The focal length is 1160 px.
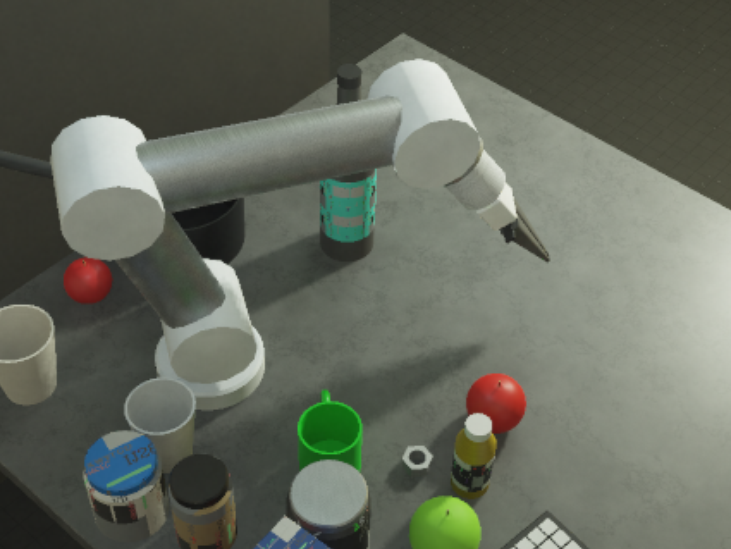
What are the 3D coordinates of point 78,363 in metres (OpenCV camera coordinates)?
(-0.364, 0.113, 1.484)

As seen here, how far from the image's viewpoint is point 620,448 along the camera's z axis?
141.3cm

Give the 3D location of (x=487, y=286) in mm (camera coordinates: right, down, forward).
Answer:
(168, 17, 1589)

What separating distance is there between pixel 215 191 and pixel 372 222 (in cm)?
39.4

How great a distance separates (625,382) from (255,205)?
585mm

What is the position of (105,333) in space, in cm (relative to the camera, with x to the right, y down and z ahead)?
(-33.8, 7.6, 151.9)

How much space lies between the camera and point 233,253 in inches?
63.15

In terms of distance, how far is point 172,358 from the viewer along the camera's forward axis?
4.464 ft

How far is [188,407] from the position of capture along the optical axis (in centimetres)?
135.8

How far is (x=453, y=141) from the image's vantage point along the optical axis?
130.6 cm

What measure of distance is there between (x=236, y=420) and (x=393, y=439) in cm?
19.4

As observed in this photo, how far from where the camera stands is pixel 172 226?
126.9 cm

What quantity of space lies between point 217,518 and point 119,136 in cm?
41.6

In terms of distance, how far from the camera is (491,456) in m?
1.308

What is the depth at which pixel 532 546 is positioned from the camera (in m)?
1.301

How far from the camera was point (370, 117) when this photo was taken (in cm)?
128.8
